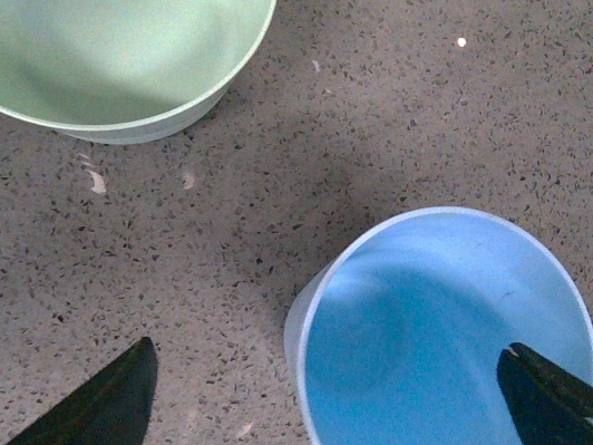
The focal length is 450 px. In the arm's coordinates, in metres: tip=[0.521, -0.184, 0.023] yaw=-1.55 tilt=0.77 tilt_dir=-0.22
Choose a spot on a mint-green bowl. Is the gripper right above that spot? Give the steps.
Mint-green bowl: pixel (96, 56)
Spot straight below the gripper: (257, 357)
Offset right in the picture ~ -0.073 m
Offset up in the picture ~ 0.117 m
Picture right, in the arm's axes = (cos(yaw), sin(yaw)) = (cos(-1.55), sin(-1.55)) = (0.021, -1.000)
Picture up, in the arm's axes = (-sin(yaw), cos(yaw)) = (1.000, 0.021)
Move = offset right * picture right + offset up * picture up = -0.073 * (0.021, -1.000) + 0.117 * (1.000, 0.021) = (0.115, 0.075) m
Goal = tip + move = (0.521, -0.184) + (0.115, 0.075) = (0.636, -0.109) m
Length of the move = sqrt(0.115**2 + 0.075**2) = 0.137 m
Lined up (within 0.02 m)? 0.137 >= 0.02, so no
